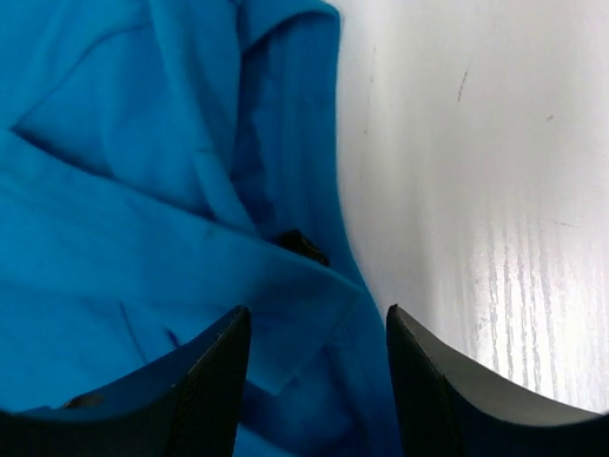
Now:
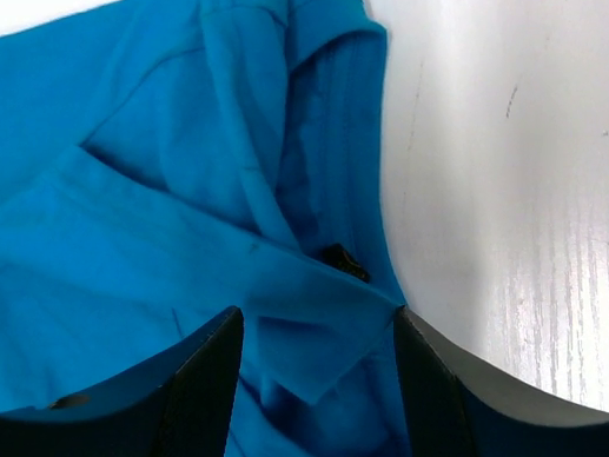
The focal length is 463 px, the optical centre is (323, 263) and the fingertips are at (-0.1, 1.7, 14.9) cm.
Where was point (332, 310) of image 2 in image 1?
[293, 296]
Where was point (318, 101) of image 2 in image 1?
[271, 85]
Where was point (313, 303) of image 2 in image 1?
[274, 289]
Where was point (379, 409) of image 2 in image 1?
[342, 395]
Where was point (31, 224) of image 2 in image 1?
out of view
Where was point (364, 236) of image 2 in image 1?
[322, 221]
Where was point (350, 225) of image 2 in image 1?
[308, 210]
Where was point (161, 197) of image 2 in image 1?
[106, 184]
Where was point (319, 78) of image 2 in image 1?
[272, 61]
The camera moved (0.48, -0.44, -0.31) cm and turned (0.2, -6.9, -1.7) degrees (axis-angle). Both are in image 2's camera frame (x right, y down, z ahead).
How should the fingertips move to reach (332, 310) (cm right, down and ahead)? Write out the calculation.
Same point in image 1: (293, 296)
Lens distortion: small
With the camera's turn undone = (293, 296) rotated by (-0.2, 6.9, 1.7) degrees = (348, 298)
Disparity in x = 348 - 332 = 16 px
Pixels from centre = 348 - 323 = 25 px
Depth = (focal length · move right - pixels from centre · move ahead) / disparity = (463 · 0.48 - 25 · (-0.31)) / 16 = (222.24 - (-7.75)) / 16 = 229.99 / 16 = 14.4 cm
Right of the camera = (x - centre x) · depth / focal length = (332 - 323) · 14.4 / 463 = 0.3 cm
Down from the camera = (y - centre y) · depth / focal length = (310 - 263) · 14.4 / 463 = 1.5 cm
Offset = (right, down, depth) - fingertips = (0.3, 1.5, 14.4) - (-0.1, 1.7, 14.9) = (0.4, -0.2, -0.5) cm
Between the fingers? yes
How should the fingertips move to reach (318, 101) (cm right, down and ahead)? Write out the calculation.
Same point in image 1: (271, 85)
Lens distortion: small
With the camera's turn undone = (271, 85) rotated by (-0.2, 6.9, 1.7) degrees = (332, 87)
Disparity in x = 332 - 318 = 14 px
Pixels from centre = 332 - 323 = 9 px
Depth = (focal length · move right - pixels from centre · move ahead) / disparity = (463 · 0.48 - 9 · (-0.31)) / 14 = (222.24 - (-2.79)) / 14 = 225.03 / 14 = 16.1 cm
Right of the camera = (x - centre x) · depth / focal length = (318 - 323) · 16.1 / 463 = -0.2 cm
Down from the camera = (y - centre y) · depth / focal length = (101 - 263) · 16.1 / 463 = -5.6 cm
Offset = (right, down, depth) - fingertips = (-0.2, -5.6, 16.1) - (-0.1, 1.7, 14.9) = (-0.1, -7.3, 1.2) cm
Between the fingers? no
